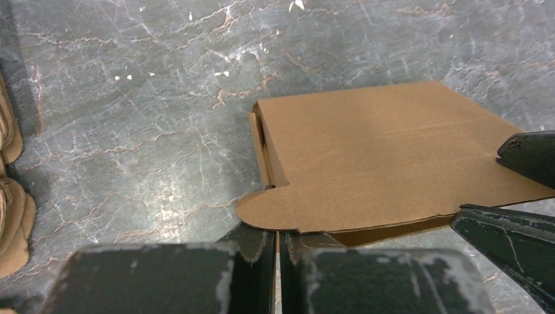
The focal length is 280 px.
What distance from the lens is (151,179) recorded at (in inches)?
7.05

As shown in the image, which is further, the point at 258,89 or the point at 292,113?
the point at 258,89

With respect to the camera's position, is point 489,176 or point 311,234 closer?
point 311,234

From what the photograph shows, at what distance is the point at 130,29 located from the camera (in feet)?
0.58

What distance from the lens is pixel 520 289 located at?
225 mm

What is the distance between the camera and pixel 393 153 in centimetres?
12.4

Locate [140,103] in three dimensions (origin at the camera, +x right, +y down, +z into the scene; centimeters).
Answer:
(-9.0, -3.4, 17.9)

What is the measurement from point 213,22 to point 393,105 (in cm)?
12.8

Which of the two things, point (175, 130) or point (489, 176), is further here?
point (175, 130)

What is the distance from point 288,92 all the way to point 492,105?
166 mm

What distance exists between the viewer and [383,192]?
10.4 cm

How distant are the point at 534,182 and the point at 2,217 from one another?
239 mm

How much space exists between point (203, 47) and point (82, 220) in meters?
0.13

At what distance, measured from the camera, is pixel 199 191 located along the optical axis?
0.604 ft

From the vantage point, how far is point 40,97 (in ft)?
0.55

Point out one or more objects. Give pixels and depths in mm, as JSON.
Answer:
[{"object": "box", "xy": [385, 157], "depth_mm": 122}]

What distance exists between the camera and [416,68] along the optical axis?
0.697 ft

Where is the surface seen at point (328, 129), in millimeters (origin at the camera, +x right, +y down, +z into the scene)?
(23, -14, 142)
